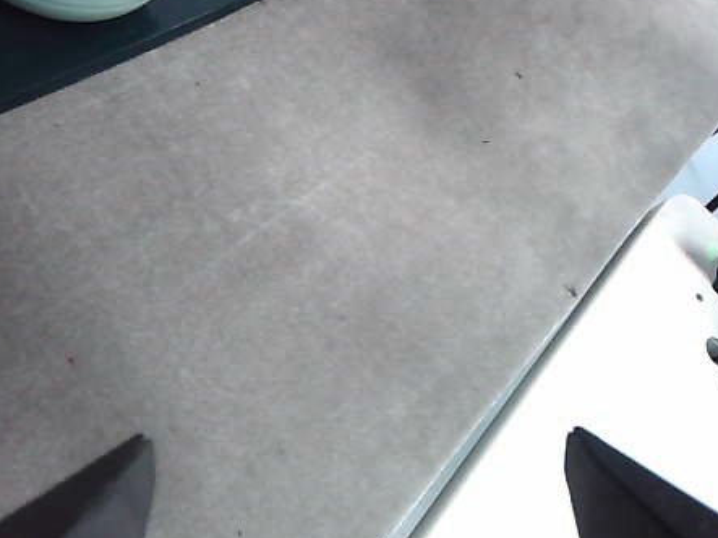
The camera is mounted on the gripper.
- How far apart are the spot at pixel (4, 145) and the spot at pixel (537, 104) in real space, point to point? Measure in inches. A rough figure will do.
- 13 inches
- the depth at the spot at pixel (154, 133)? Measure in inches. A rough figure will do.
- 14 inches
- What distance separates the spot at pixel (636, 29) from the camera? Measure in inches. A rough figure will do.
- 23 inches
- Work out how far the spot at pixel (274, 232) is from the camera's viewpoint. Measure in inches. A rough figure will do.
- 14 inches
